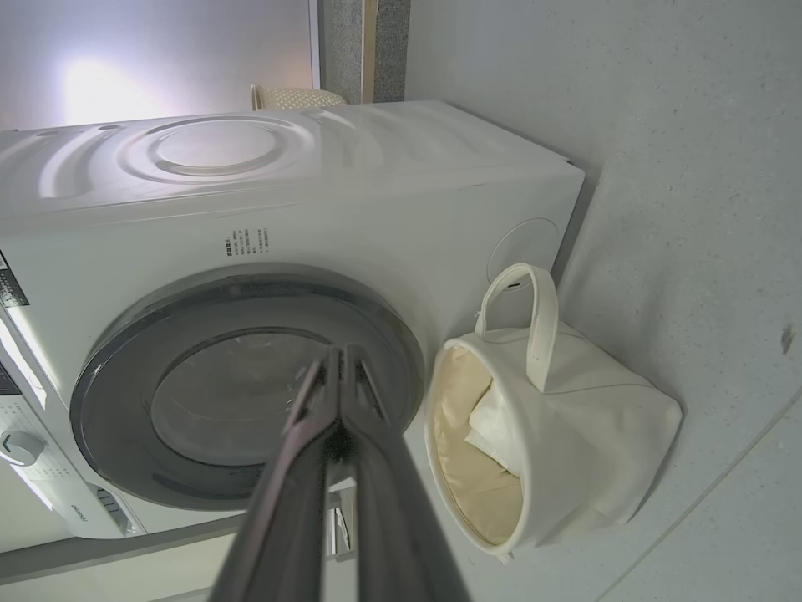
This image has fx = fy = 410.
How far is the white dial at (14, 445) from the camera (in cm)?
49.8
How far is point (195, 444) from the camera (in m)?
0.621
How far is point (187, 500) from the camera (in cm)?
63.4
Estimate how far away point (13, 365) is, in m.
0.459
